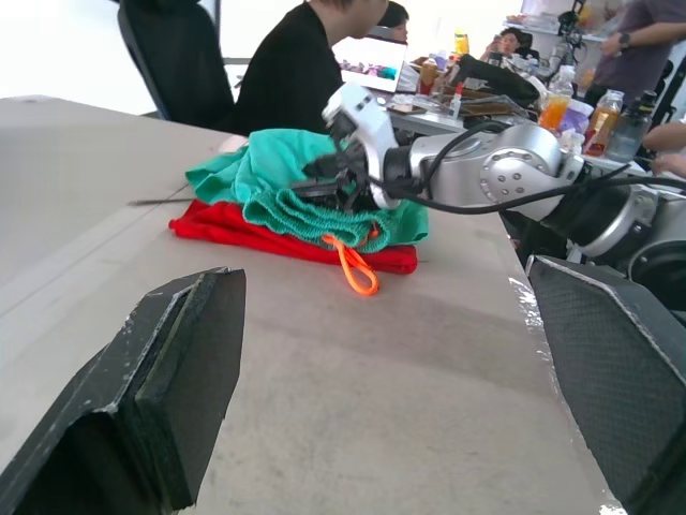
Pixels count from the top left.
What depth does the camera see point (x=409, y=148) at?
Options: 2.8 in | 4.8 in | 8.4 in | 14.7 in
14.7 in
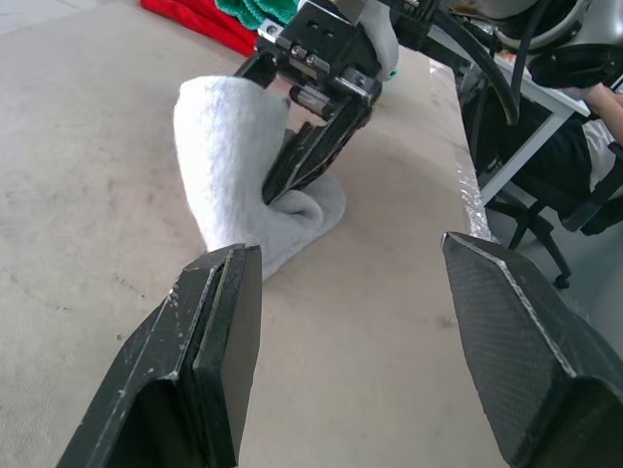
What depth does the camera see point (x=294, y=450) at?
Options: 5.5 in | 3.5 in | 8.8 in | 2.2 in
5.5 in
